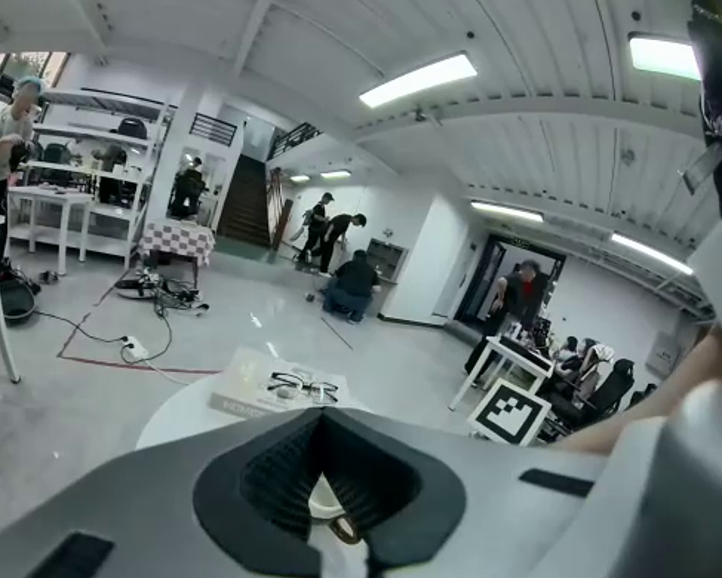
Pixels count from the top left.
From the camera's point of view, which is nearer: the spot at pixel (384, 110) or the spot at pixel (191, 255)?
The nearer to the camera, of the spot at pixel (384, 110) and the spot at pixel (191, 255), is the spot at pixel (191, 255).

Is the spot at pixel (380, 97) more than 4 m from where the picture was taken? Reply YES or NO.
NO

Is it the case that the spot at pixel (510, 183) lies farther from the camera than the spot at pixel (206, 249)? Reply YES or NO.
YES

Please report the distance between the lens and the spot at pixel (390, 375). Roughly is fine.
The camera sees the spot at pixel (390, 375) at a depth of 2.1 m.

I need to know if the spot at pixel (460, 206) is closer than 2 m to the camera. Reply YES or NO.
NO

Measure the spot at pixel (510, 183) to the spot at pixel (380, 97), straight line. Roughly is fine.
Measured point to point, the spot at pixel (510, 183) and the spot at pixel (380, 97) are 2.5 m apart.

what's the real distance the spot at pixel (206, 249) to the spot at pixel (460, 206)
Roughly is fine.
In the real scene, the spot at pixel (206, 249) and the spot at pixel (460, 206) are separated by 4.2 m, point to point.

